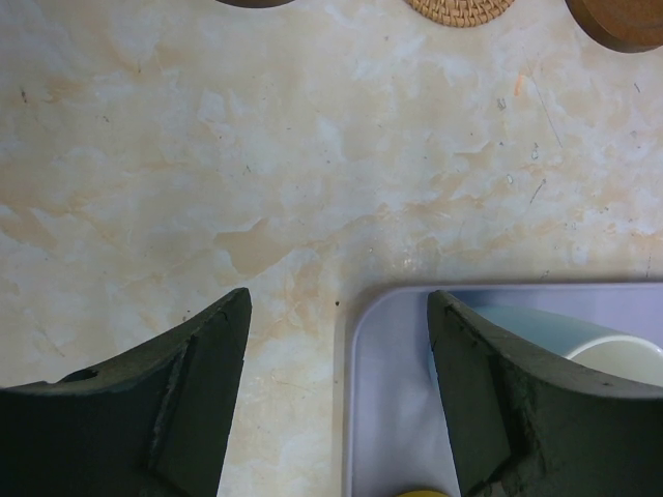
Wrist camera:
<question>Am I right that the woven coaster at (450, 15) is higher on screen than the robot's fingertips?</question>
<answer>yes</answer>
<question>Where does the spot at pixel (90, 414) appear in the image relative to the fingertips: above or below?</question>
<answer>below</answer>
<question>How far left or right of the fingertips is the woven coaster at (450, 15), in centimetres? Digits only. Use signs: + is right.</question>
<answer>6.5</answer>
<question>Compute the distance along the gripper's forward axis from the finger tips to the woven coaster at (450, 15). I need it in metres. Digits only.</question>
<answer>0.179</answer>
